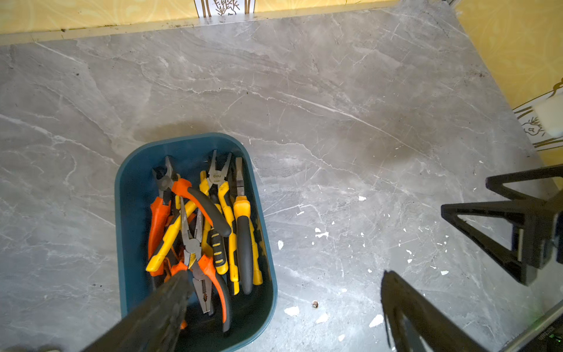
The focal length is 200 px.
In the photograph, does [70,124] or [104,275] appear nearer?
[104,275]

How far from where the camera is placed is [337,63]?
1.401ft

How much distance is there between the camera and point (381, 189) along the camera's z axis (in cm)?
36.8

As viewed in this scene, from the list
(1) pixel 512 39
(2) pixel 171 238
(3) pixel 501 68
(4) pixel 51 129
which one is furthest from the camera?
(3) pixel 501 68

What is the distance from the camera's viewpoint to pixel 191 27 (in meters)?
0.385

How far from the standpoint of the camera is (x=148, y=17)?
0.378 metres

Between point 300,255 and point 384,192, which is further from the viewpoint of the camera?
point 384,192

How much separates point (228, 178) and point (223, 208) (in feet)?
0.162

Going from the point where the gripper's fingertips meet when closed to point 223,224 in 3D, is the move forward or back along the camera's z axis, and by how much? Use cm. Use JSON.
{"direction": "forward", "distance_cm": 12.2}

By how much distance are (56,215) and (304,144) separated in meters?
0.378

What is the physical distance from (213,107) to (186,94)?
51 millimetres

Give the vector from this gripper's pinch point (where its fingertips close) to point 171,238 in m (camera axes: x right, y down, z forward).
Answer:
(-0.133, 0.026, 0.139)

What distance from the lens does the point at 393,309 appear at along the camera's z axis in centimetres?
8.4

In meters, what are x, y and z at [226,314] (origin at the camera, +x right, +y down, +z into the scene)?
(-0.068, 0.159, 0.232)

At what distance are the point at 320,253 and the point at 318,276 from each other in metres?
0.032

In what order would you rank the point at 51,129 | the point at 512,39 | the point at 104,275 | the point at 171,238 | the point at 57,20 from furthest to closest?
1. the point at 512,39
2. the point at 57,20
3. the point at 51,129
4. the point at 104,275
5. the point at 171,238

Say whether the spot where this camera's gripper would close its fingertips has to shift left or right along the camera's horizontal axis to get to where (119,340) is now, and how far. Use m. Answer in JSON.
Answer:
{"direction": "left", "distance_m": 0.050}

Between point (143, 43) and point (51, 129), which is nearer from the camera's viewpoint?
point (51, 129)

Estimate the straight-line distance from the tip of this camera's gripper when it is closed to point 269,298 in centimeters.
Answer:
18.1

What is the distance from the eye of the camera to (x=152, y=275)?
0.232 m

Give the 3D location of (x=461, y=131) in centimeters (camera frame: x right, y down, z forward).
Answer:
(40.1, -8.2, 44.1)

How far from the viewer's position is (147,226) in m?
0.273

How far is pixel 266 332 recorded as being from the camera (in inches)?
11.04

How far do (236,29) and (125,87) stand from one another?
232mm

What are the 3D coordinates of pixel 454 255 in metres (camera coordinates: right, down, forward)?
(0.316, 0.147, 0.363)

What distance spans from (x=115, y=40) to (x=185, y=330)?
1.487 feet

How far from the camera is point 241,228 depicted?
0.796 ft
